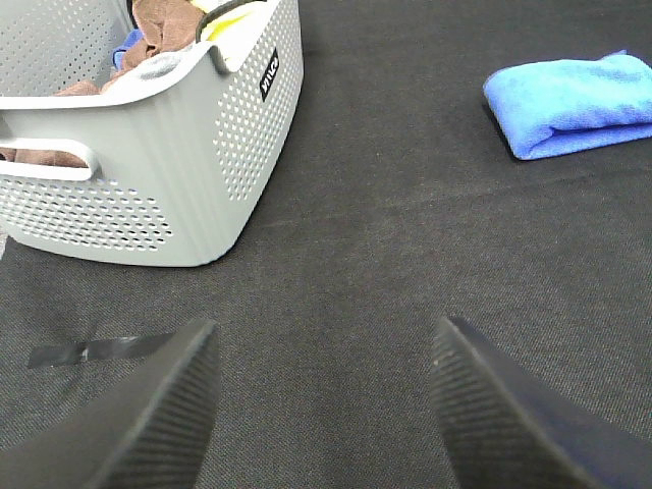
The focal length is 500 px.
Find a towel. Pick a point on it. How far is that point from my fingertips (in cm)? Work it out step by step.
Where the fingertips would meet: pixel (323, 354), depth: about 12.1 cm
Towel: pixel (564, 106), depth: about 48.1 cm
Ahead = object depth - fingertip depth = 48.1 - 12.1 = 36.0 cm
Right of the fingertips: about 22.8 cm
Down from the fingertips: about -14.2 cm
Distance = sqrt(ahead^2 + right^2 + down^2) = sqrt(36.0^2 + 22.8^2 + (-14.2)^2) = 44.9 cm
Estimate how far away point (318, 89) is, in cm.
61.8
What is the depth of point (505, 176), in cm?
49.1
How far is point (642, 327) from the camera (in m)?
0.38
